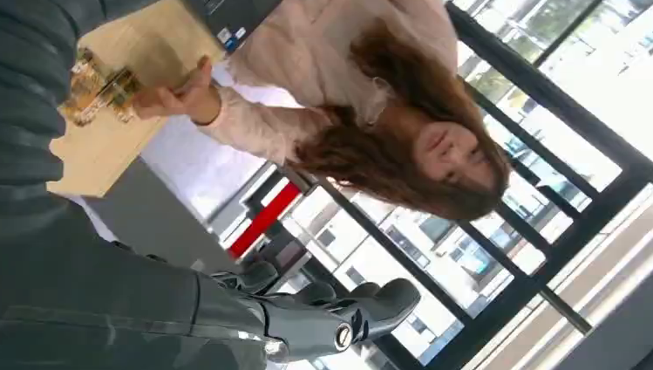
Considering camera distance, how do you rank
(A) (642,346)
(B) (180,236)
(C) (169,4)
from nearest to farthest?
(C) (169,4)
(B) (180,236)
(A) (642,346)

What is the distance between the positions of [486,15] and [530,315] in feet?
9.27

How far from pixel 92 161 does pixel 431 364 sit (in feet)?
10.92

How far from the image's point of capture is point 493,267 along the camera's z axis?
3.26 meters

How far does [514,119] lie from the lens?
3224 millimetres

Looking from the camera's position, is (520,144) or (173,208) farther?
(520,144)

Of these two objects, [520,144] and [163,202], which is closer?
[163,202]

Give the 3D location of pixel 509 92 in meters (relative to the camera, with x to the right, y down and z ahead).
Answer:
(1.544, -0.783, 3.233)

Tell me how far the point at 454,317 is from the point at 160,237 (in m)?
2.87

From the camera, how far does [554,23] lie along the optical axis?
3335 mm

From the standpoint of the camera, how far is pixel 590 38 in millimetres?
3342

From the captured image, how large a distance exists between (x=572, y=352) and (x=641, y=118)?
2.02 m

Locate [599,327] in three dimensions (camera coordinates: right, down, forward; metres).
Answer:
(2.039, 1.069, 2.823)

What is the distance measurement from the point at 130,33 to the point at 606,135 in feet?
11.50

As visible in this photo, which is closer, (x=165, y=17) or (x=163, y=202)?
(x=165, y=17)

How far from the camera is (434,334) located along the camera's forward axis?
10.761 ft

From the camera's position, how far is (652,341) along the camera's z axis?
8.973 ft

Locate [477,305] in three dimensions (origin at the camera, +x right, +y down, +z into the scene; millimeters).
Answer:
(1290, 1038, 3230)

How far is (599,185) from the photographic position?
304.2 cm

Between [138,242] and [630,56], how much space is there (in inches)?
157.84

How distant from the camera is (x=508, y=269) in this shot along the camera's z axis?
3159 mm

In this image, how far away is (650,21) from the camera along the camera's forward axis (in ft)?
10.59

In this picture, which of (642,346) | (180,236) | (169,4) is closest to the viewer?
(169,4)
